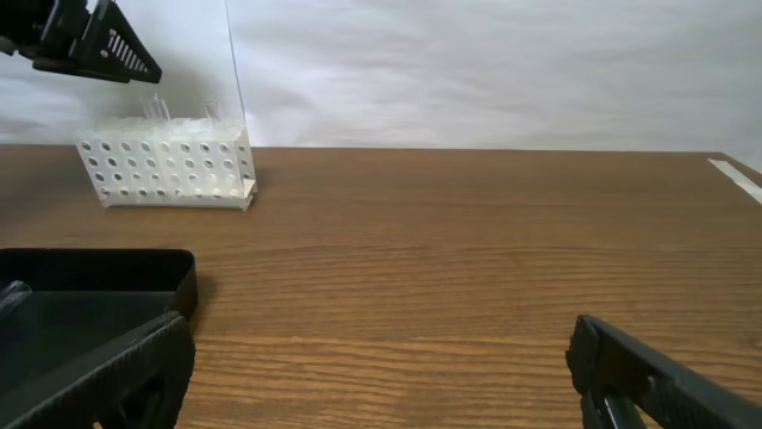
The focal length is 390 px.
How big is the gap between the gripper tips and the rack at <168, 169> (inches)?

17.0 in

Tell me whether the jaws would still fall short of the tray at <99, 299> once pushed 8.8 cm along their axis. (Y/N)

Y

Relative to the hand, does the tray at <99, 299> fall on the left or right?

Left

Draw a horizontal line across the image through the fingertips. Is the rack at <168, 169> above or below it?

Above

